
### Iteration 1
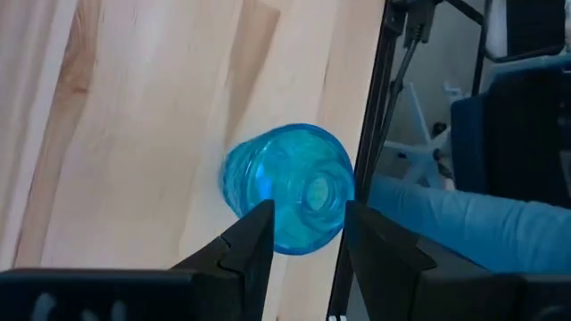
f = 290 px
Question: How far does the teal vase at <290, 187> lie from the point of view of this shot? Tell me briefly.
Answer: About 0.143 m.

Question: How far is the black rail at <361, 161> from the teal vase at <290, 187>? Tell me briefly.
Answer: They're about 0.146 m apart.

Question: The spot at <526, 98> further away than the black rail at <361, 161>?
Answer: yep


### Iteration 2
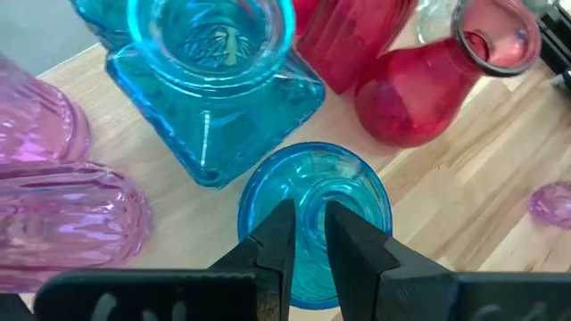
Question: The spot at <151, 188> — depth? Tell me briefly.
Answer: Maybe 0.327 m.

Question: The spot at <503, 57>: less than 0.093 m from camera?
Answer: nope


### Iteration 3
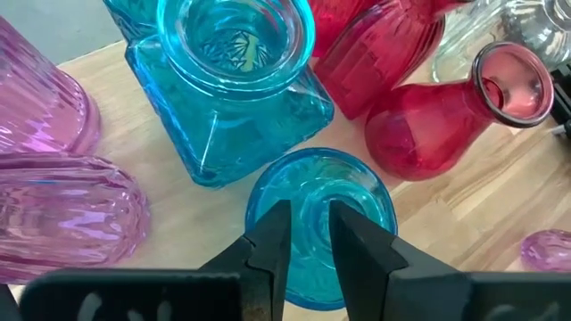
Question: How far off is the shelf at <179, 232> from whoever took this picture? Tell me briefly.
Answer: I'd say 0.186 m.

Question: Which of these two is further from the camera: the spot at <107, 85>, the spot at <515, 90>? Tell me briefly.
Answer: It would be the spot at <107, 85>.

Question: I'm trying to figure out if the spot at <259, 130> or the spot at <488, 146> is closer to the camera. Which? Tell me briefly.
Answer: The spot at <259, 130> is the nearer one.


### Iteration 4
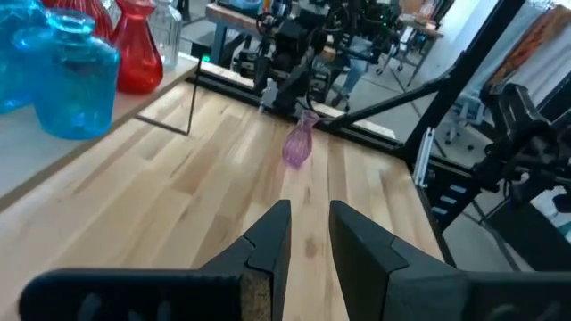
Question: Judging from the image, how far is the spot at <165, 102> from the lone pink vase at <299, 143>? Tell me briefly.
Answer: About 0.316 m apart.

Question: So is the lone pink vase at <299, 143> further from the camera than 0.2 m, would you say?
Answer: yep

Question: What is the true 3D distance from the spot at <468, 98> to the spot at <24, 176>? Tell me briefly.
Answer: Looks like 4.195 m.

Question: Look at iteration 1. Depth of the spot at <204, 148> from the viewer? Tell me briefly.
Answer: I'd say 0.207 m.

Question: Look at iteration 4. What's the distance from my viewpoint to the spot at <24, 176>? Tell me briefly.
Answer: Roughly 0.212 m from the viewpoint.


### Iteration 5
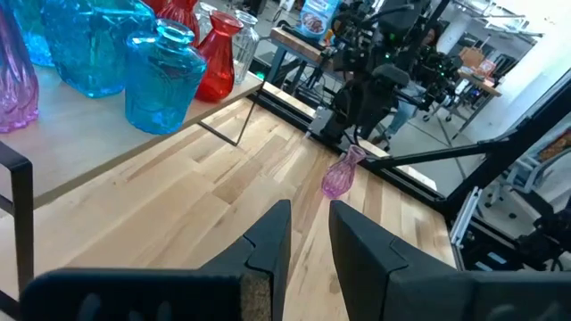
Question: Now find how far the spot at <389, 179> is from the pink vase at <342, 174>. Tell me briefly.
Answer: Around 0.256 m.

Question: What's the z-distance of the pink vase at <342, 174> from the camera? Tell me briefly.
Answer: I'd estimate 0.572 m.

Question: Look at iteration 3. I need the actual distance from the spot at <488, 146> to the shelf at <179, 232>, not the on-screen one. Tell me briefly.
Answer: Around 0.447 m, point to point.

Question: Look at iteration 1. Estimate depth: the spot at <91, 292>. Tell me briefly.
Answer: It's about 0.035 m away.

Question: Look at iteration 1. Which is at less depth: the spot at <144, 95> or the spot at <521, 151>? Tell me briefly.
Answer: That would be the spot at <144, 95>.

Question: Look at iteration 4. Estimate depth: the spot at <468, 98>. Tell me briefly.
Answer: Approximately 3.533 m.

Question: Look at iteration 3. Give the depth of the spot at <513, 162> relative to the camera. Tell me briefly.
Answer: Around 0.430 m.

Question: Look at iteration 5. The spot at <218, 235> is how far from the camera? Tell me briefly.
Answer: Close to 0.407 m.

